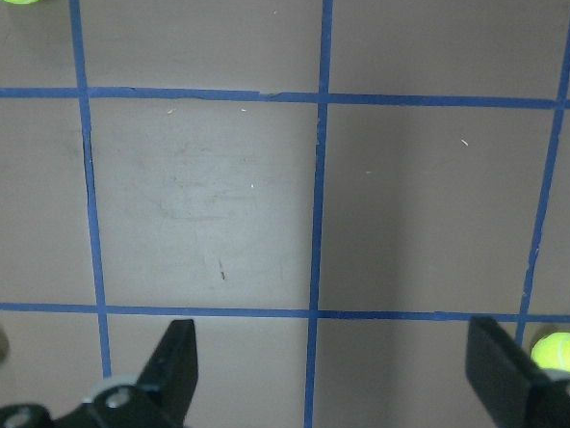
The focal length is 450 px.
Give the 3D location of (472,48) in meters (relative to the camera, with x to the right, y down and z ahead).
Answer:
(0.183, -0.162, 0.436)

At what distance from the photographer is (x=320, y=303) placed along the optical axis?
1.672 feet

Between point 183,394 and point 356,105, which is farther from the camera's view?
point 356,105

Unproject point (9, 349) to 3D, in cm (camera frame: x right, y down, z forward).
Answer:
(-32.2, 15.8, 53.3)

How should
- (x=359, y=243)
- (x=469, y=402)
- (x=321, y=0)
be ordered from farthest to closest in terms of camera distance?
(x=469, y=402)
(x=359, y=243)
(x=321, y=0)

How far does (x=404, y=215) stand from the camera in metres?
0.48

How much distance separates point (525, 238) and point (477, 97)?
0.16 m

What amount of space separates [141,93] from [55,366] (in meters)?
0.34

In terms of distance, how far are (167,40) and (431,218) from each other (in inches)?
12.80

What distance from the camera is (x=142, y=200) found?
48.3 centimetres

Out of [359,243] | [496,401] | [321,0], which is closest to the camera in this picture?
[496,401]

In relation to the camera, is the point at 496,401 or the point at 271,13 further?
the point at 271,13

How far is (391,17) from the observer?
43.1 centimetres

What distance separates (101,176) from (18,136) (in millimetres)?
91

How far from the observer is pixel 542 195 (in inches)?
18.57

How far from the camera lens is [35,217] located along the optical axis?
491 millimetres

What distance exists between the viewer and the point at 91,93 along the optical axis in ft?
1.50

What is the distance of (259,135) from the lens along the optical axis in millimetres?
463

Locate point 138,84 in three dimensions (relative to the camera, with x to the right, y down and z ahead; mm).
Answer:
(-146, -129, 453)

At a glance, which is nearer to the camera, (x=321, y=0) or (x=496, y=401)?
(x=496, y=401)

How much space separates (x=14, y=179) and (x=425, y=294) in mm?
460

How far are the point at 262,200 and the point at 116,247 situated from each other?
0.17 metres

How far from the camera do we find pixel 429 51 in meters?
0.44
